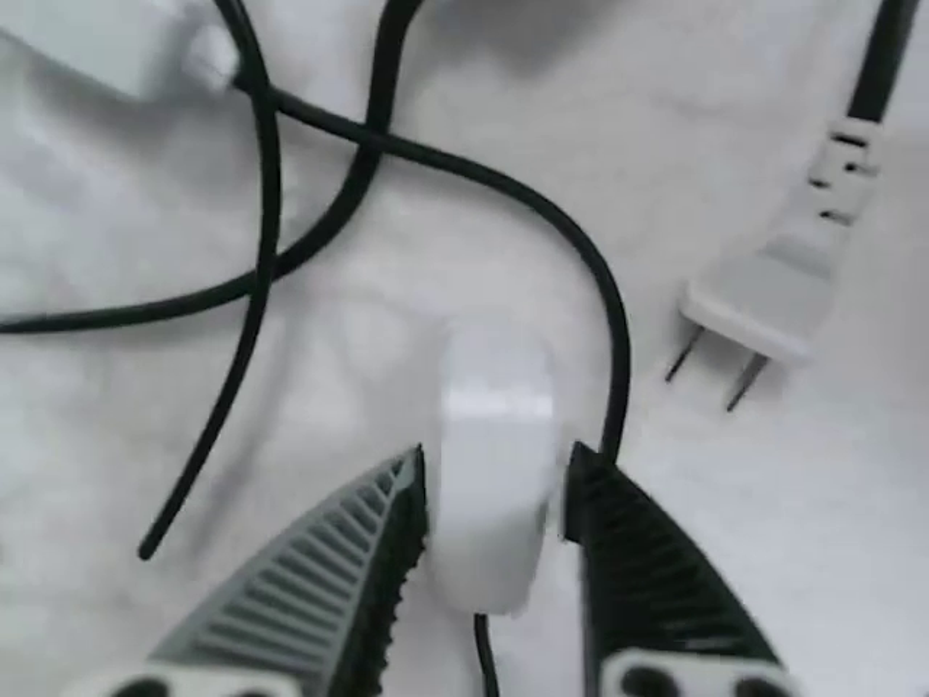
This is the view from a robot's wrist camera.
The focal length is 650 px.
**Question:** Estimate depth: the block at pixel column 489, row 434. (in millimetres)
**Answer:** 102

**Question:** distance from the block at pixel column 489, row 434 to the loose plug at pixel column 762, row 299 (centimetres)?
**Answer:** 5.3

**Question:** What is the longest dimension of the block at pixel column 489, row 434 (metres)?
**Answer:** 0.055

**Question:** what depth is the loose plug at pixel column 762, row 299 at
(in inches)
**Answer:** 4.5

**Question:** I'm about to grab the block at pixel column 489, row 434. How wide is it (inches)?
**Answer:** 0.7

